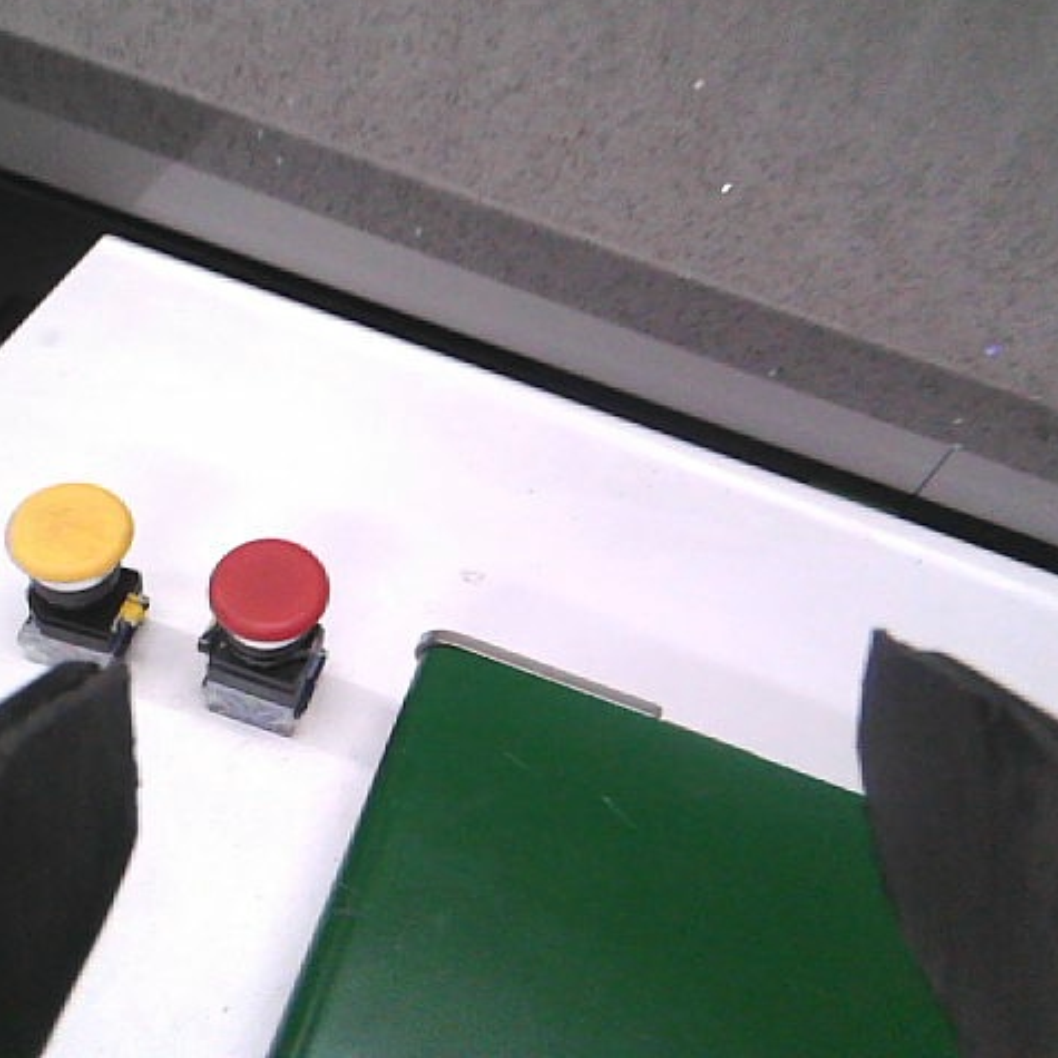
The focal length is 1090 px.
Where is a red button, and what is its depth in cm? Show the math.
Location: (268, 591)
Endpoints: (210, 591), (328, 591)
Span in the image = 328 - 210 = 118 px
Actual span: about 3.7 cm
Depth = focal length * actual span / span in the image = 1090 * 3.7 / 118 = 34.2 cm
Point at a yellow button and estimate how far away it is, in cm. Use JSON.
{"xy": [72, 533], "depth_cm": 34.8}
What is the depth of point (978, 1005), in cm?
8.7
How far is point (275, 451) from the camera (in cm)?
47.8
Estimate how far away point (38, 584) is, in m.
0.356
